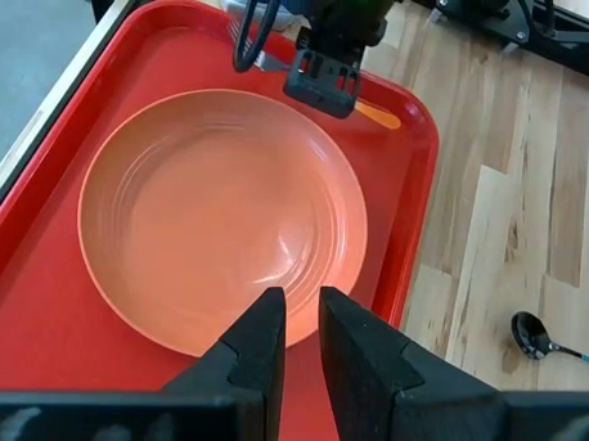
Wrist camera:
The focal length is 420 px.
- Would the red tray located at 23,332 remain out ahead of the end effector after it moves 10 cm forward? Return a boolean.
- true
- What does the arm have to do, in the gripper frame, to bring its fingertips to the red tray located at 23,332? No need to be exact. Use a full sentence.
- The hand-frame displacement from the fingertips to the red tray located at 23,332 is 21 cm left, 13 cm down and 19 cm forward.
